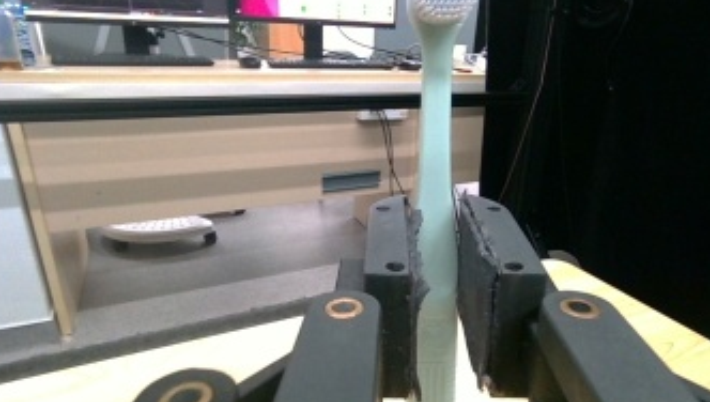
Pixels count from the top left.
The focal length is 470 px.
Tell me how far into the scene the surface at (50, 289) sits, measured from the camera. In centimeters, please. 130.1 centimeters
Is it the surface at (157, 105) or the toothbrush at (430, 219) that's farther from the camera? the surface at (157, 105)
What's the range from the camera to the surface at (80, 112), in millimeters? 957 millimeters
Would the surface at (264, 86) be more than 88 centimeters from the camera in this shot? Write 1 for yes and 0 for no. 1
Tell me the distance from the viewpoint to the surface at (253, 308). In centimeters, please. 150.4 centimeters
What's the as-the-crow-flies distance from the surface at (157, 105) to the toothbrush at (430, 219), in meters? 1.016 meters
